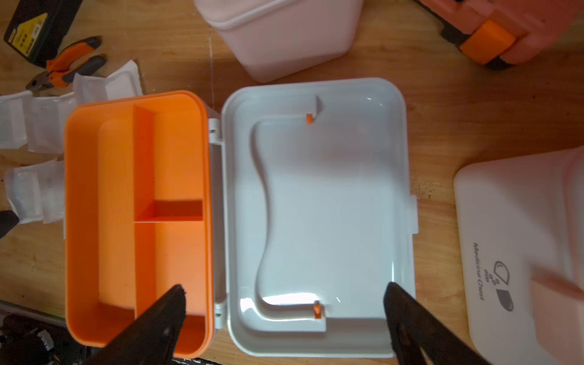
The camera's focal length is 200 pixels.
Give the depth of the lid at (321, 216) relative to the camera. -> The lid at (321, 216) sits about 196 mm away.
Camera view: the orange tray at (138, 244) left or right of the gripper? -> I'd say left.
how much do we shift the wrist sideways to center the fingers on the lid at (321, 216) -> Looks like 32 mm to the right.
The orange tray — how far ahead of the fingertips along the approach axis? -> 86 mm in the pointing direction.
